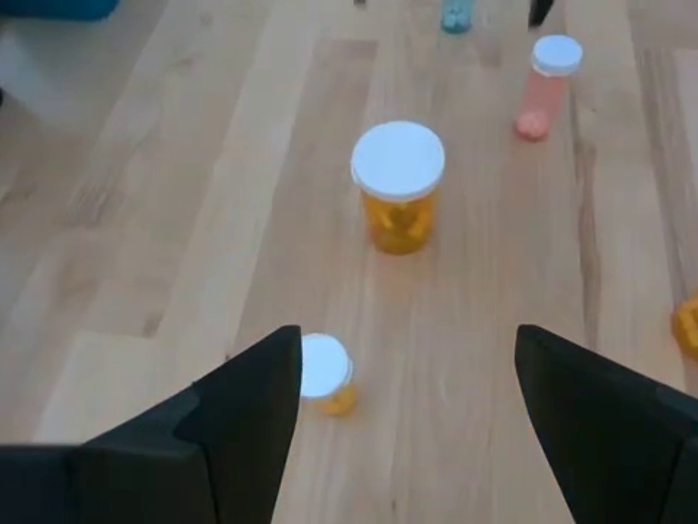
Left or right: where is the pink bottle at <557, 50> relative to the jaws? I'm going with right.
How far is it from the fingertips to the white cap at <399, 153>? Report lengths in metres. Around 0.138 metres, I'd say.
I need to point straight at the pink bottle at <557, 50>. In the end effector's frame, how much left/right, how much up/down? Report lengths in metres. The gripper should go 0.093 metres to the right and 0.080 metres up.
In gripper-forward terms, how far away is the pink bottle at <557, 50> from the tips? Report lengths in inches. About 7.3 inches.
